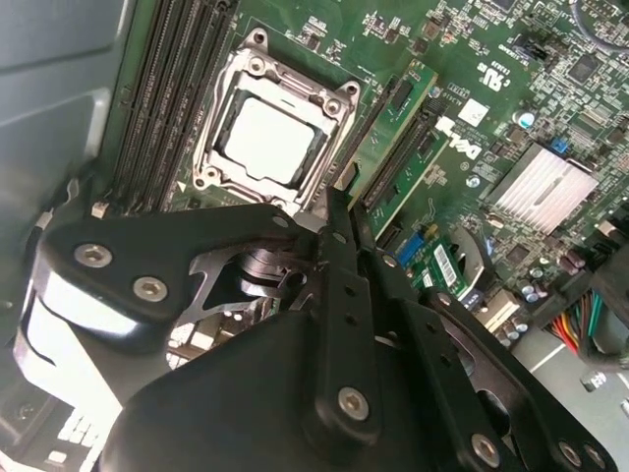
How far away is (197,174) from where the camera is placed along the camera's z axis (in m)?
0.245

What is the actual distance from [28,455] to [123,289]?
18.1cm

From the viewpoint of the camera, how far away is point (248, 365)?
72 millimetres

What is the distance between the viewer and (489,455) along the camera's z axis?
0.213 ft

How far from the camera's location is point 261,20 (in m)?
0.200

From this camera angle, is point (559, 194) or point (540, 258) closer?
point (559, 194)

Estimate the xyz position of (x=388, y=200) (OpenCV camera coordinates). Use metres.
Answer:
(0.047, -0.020, 0.243)

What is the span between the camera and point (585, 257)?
0.850 feet

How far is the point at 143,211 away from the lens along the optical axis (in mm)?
257

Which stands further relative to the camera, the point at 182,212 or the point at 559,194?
the point at 559,194

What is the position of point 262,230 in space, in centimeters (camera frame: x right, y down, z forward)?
(-1.5, -0.1, 11.4)

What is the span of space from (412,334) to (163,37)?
198 mm

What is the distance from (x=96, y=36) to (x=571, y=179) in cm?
26.3

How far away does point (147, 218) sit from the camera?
91mm

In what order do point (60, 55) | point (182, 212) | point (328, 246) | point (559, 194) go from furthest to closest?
point (559, 194) → point (60, 55) → point (328, 246) → point (182, 212)

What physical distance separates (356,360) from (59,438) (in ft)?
0.693

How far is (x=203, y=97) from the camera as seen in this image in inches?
8.70

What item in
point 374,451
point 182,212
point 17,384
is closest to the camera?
point 374,451

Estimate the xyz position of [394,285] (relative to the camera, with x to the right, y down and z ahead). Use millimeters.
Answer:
(25, 16, 120)

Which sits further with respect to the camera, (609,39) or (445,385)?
(609,39)

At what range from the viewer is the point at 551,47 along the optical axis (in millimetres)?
200

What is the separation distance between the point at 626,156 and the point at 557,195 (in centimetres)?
4.6
